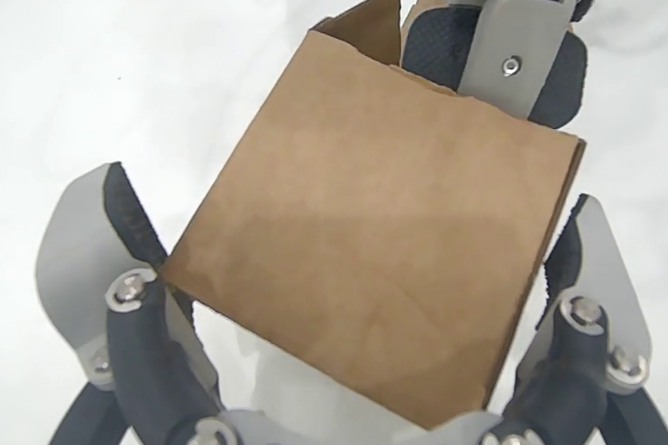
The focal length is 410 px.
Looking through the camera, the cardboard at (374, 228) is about 0.094m away.
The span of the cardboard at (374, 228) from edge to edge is 0.078m.
